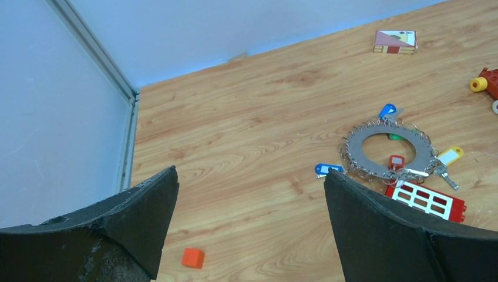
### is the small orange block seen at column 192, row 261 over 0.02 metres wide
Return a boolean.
true

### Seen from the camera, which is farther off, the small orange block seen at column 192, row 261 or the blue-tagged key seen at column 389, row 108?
That would be the blue-tagged key.

